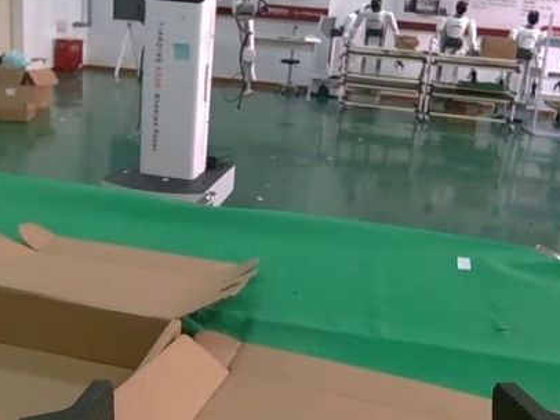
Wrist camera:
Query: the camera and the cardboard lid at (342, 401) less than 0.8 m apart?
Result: yep
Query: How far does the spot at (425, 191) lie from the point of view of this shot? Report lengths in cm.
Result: 365.4 cm from the camera.
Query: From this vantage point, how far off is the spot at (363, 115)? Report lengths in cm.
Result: About 585.5 cm.
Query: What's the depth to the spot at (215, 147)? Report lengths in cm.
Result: It's roughly 427.8 cm from the lens.
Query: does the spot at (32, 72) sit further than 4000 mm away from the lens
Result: yep
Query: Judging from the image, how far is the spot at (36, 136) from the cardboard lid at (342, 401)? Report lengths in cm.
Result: About 438.1 cm apart.
